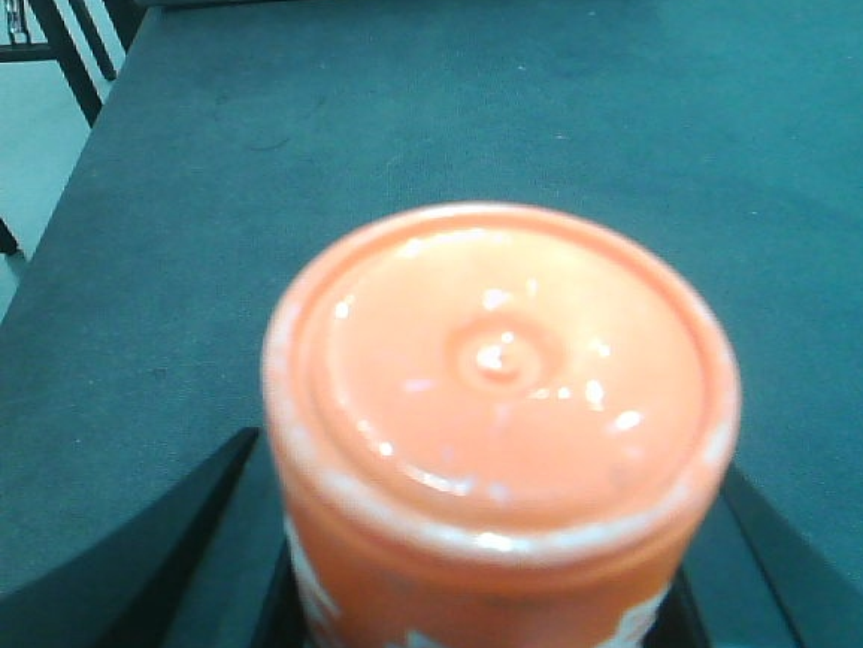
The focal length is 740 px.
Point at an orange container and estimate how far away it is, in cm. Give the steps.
Position in the image: (502, 393)
Endpoints: (269, 428), (736, 428)
Apparent span = 736 - 269 = 467 px
True span ≈ 4.8 cm
Distance from the camera = focal length * true span / apparent span = 740 * 4.8 / 467 = 7.6 cm
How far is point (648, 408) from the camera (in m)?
0.077
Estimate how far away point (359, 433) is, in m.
0.073
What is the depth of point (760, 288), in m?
0.520
